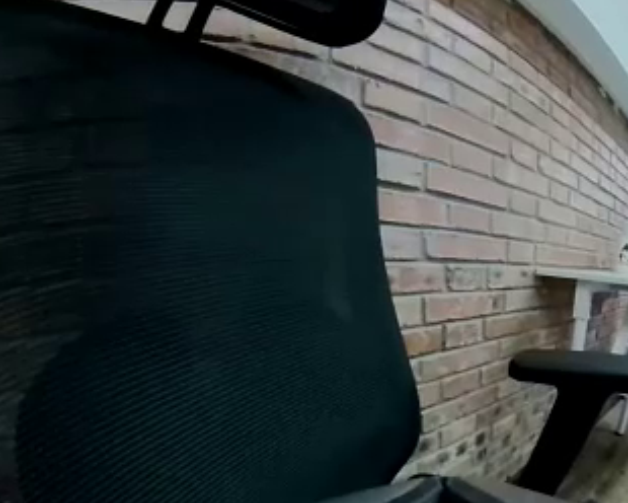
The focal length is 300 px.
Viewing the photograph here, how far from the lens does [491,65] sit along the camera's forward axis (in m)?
0.607

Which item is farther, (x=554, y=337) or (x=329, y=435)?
(x=554, y=337)

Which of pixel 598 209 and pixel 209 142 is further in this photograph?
pixel 598 209

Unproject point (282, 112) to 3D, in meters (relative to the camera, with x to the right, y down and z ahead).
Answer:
(-0.043, -0.165, 0.385)

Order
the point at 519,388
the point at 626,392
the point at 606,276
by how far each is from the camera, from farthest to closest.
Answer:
1. the point at 519,388
2. the point at 606,276
3. the point at 626,392

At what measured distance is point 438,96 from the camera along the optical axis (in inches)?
21.84

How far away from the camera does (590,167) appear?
0.775m

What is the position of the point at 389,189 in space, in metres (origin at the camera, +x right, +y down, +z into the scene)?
(0.122, -0.107, 0.517)

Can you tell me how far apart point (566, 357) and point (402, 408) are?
0.227 m

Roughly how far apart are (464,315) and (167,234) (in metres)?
0.543

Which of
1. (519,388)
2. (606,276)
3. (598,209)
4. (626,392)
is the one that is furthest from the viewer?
(598,209)

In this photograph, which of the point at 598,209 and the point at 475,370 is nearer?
the point at 475,370

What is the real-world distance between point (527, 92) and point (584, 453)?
1419mm

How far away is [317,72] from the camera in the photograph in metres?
0.479

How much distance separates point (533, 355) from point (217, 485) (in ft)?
1.234

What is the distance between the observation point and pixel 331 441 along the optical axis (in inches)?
11.42

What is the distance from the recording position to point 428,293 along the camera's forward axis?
539mm

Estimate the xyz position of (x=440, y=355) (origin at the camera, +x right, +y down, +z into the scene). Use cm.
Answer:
(24.4, 20.5, 54.7)

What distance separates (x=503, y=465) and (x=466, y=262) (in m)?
0.657

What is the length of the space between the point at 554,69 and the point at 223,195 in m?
0.983

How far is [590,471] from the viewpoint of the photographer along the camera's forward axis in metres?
0.631

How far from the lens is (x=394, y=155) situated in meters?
0.520

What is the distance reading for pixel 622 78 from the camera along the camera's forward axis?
26.69 inches
